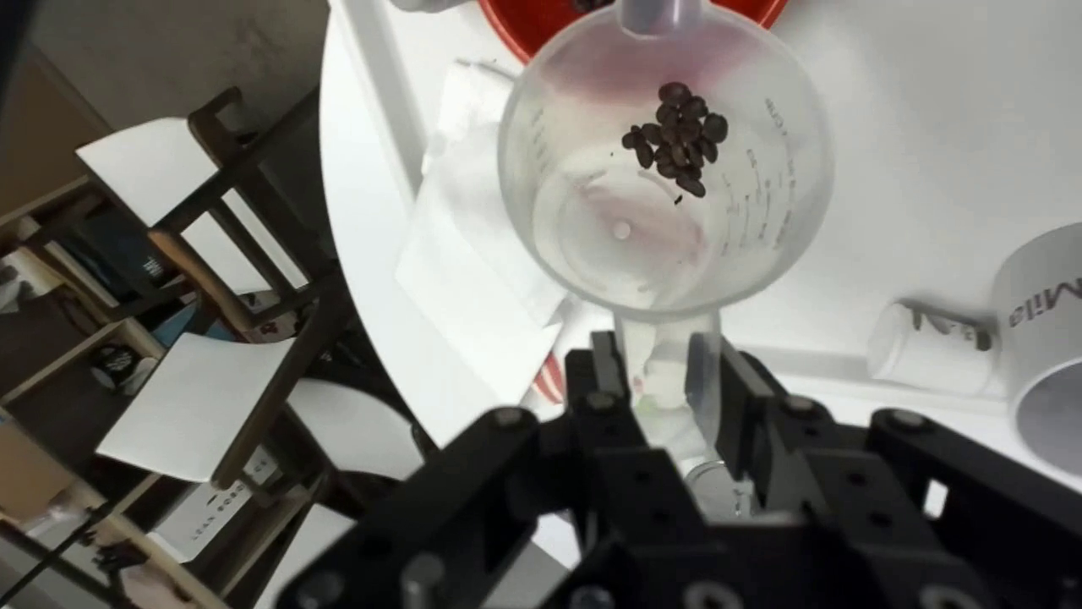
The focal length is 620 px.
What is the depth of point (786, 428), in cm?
12.1
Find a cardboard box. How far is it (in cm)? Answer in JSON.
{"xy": [35, 476], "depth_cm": 144.7}
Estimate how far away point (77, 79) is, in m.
2.092
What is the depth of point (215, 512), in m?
1.478
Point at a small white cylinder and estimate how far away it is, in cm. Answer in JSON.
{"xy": [933, 352], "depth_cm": 34.9}
